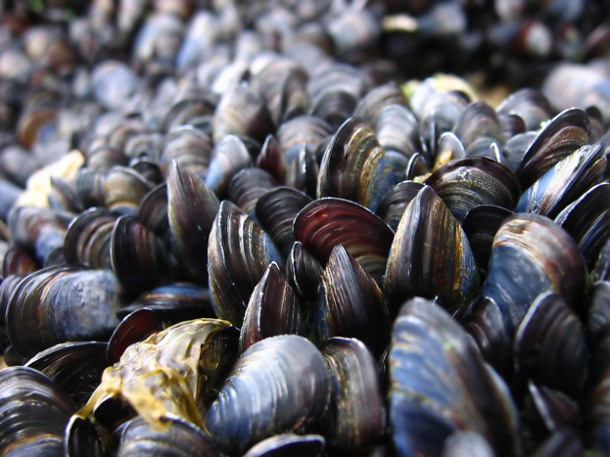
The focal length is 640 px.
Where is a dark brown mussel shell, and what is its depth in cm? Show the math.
Pixel: (430, 256)
Opposite edges: (421, 189), (445, 308)
Apparent size = sqrt((445 - 421)^2 + (308 - 189)^2) = 121 px
Real size ≈ 3.2 cm
Depth = focal length * real size / apparent size = 640 * 3.2 / 121 = 16.9 cm
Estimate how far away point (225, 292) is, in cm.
18.5
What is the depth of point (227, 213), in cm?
18.7
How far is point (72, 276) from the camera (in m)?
0.207
